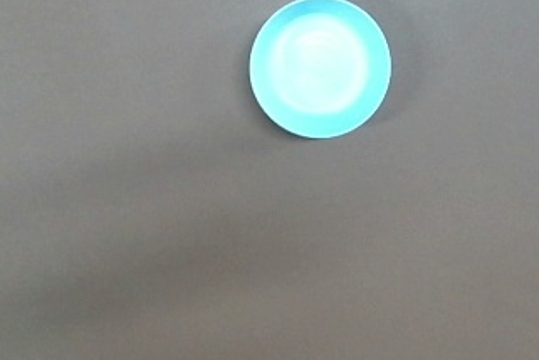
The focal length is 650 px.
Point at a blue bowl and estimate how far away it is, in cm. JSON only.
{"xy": [319, 56], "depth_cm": 59.1}
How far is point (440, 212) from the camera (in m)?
0.624
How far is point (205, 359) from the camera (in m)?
0.655
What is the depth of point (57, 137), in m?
0.613
